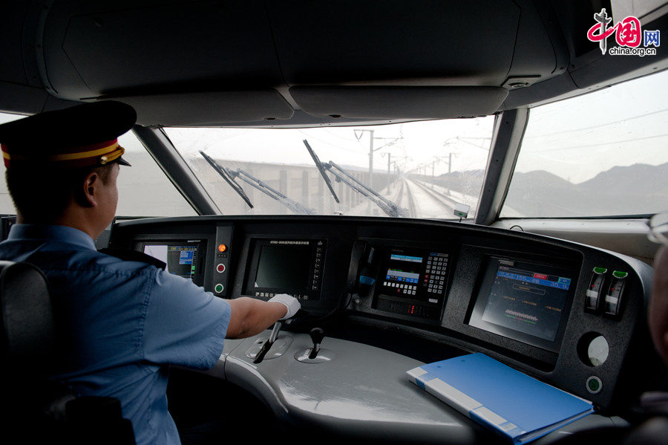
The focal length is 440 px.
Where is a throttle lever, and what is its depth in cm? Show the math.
Position in the image: (268, 342)
Endpoints: (256, 362), (281, 322)
Apparent size = √((281 − 256)² + (362 − 322)²) = 47 px
Physical size ≈ 13.4 cm
Depth = focal length × physical size ÷ apparent size = 440 × 13.4 ÷ 47 = 125.4 cm
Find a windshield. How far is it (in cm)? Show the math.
Position in the image: (343, 167)
Endpoints: (191, 167), (483, 169)
Apparent size = √((483 − 191)² + (169 − 167)²) = 292 px
Physical size ≈ 119.4 cm
Depth = focal length × physical size ÷ apparent size = 440 × 119.4 ÷ 292 = 179.9 cm
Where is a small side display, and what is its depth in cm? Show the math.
Position in the image: (524, 301)
Endpoints: (477, 296), (569, 306)
Apparent size = √((569 − 477)² + (306 − 296)²) = 93 px
Physical size ≈ 22.2 cm
Depth = focal length × physical size ÷ apparent size = 440 × 22.2 ÷ 93 = 105.0 cm
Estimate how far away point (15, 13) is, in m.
1.174
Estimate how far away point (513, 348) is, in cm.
103.9
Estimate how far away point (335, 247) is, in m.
1.498
